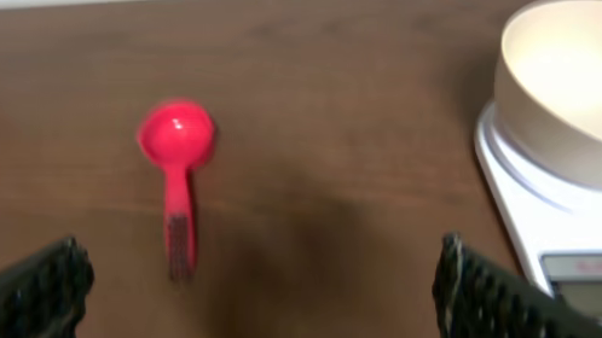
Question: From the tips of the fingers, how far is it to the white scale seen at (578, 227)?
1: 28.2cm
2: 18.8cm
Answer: 1

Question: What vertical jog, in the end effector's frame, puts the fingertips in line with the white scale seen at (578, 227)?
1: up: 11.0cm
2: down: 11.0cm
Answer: 2

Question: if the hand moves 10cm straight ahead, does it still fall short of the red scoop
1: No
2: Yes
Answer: 2

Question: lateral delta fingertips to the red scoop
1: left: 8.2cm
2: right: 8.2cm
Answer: 1

